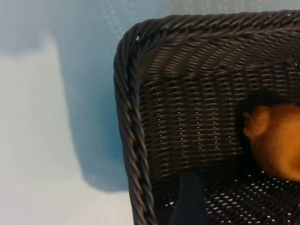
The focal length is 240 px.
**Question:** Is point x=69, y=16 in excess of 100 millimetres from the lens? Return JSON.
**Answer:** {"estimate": true}

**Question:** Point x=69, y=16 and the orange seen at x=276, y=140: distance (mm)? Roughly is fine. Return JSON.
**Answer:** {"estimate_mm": 216}

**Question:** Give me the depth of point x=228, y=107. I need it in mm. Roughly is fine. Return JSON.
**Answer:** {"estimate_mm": 259}

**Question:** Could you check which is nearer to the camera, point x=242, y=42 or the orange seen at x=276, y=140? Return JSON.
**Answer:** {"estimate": "point x=242, y=42"}

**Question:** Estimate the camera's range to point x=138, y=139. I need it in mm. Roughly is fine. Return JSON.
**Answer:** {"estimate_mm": 159}

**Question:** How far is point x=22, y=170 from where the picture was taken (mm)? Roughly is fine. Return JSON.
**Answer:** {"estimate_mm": 195}

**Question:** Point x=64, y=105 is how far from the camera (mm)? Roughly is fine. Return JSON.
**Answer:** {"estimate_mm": 206}

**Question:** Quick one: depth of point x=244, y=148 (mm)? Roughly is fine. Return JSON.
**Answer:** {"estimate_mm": 268}

